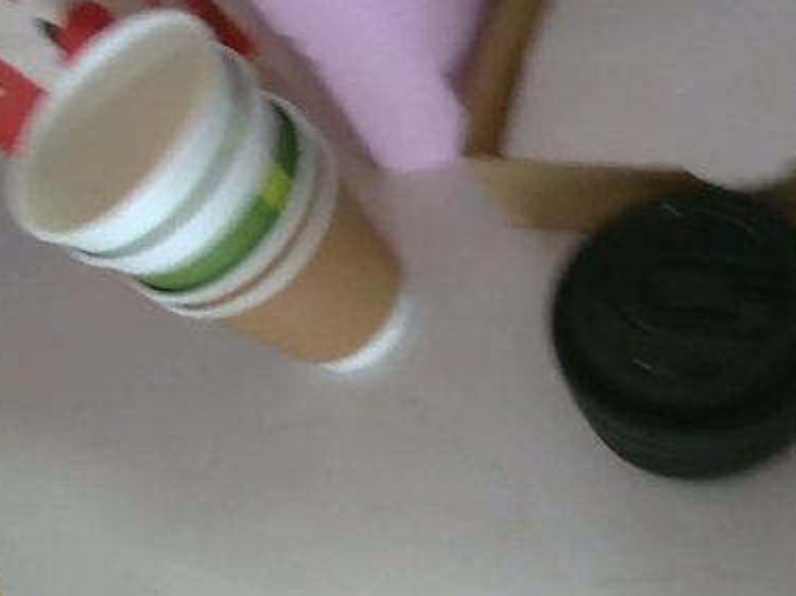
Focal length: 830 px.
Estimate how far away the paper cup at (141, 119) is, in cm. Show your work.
Physical span: about 8.4 cm
Opposite edges: (41, 238), (212, 35)
Span in the image = sqrt((212 - 41)^2 + (238 - 35)^2) = 265 px
Depth = focal length * physical span / span in the image = 830 * 8.4 / 265 = 26.3 cm
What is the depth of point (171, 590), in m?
0.369
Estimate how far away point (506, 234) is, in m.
0.365
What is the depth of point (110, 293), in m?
0.474
